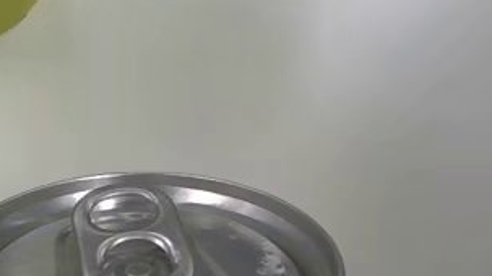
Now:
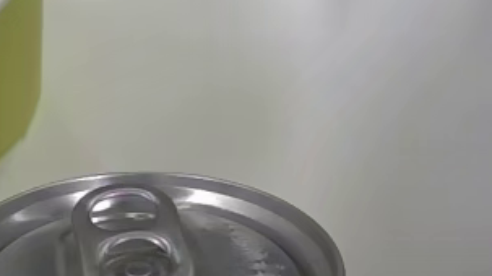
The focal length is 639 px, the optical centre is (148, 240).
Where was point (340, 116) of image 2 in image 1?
[366, 35]
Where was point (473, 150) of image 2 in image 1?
out of view
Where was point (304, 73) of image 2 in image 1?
out of view
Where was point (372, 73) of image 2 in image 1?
out of view
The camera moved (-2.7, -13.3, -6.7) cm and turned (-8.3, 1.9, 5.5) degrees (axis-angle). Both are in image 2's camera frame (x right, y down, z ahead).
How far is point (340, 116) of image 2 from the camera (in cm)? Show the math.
Same point in image 1: (366, 35)
Lens distortion: small
Corrected for the turn = (366, 35) rotated by (8.3, -1.9, -5.5) degrees = (329, -90)
Disparity in y = -90 − 116 = -206 px
Pixels from centre = -90 − 240 = -330 px
Depth = (focal length × move down − pixels from centre × move ahead) ÷ disparity = (639 × (-13.3) − (-330) × (-6.7)) ÷ (-206) = (-8498.7 − 2211) ÷ (-206) = -10709.7 ÷ (-206) = 52.0 cm
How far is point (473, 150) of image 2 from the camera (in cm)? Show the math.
Same point in image 1: out of view, so can't triangulate
Estimated depth ≈ 51.9 cm
